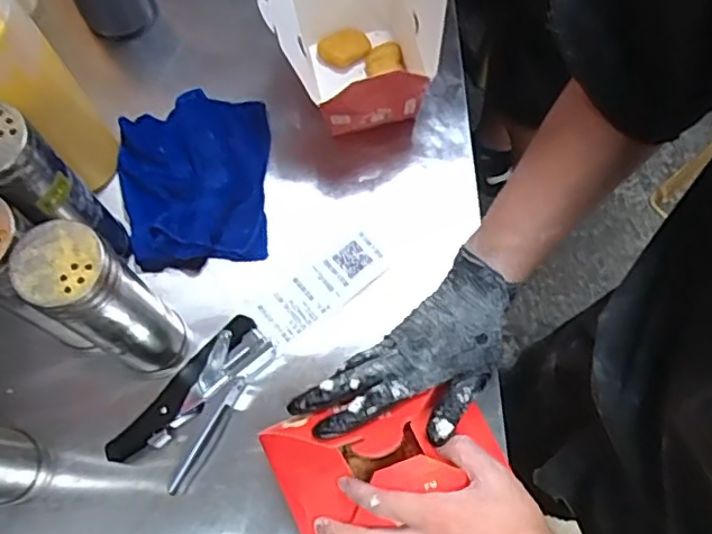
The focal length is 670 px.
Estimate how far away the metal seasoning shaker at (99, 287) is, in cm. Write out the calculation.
Endpoints: (18, 241), (189, 354)
Physical span ≈ 16.0 cm
Span in the image = sqrt((189 - 18)^2 + (354 - 241)^2) = 205 px
Depth = focal length * physical span / span in the image = 670 * 16.0 / 205 = 52.3 cm
